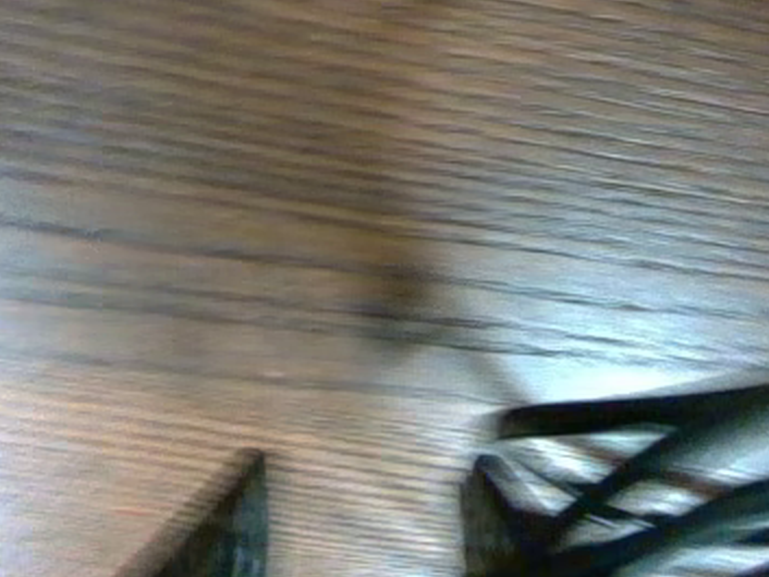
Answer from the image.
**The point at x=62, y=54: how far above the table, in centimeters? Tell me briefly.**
The point at x=62, y=54 is 0.0 centimetres above the table.

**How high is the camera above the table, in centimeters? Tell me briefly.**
The lens's height over the table is 8.8 centimetres.

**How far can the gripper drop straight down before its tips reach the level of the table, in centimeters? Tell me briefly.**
The fingertips are 1.8 centimetres off the table.

